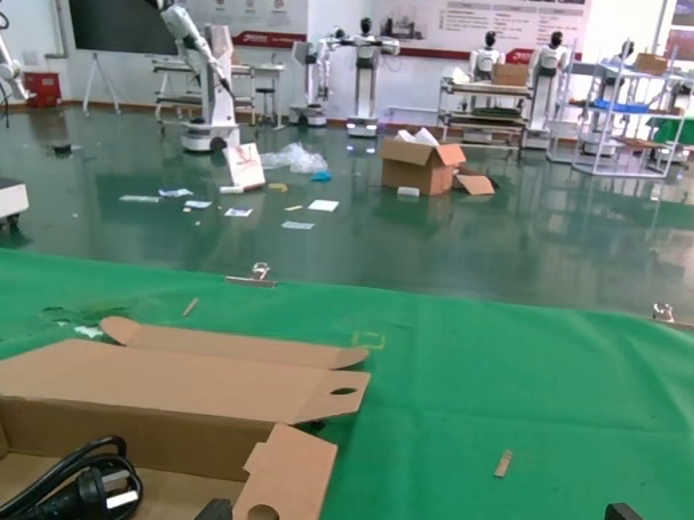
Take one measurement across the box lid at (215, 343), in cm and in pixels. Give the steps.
Real span ≈ 29.5 cm
Endpoints: (102, 329), (360, 362)
Span in pixels = √((360 − 102)² + (362 − 329)²) = 260 px
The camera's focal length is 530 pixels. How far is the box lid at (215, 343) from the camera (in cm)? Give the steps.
Distance from the camera = focal length × real span ÷ span in pixels = 530 × 29.5 ÷ 260 = 60.1 cm
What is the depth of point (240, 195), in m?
3.789
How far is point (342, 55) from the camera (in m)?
5.586
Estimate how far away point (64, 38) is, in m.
5.673
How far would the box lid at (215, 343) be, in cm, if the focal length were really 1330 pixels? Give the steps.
Distance from the camera = focal length × real span ÷ span in pixels = 1330 × 29.5 ÷ 260 = 150.9 cm
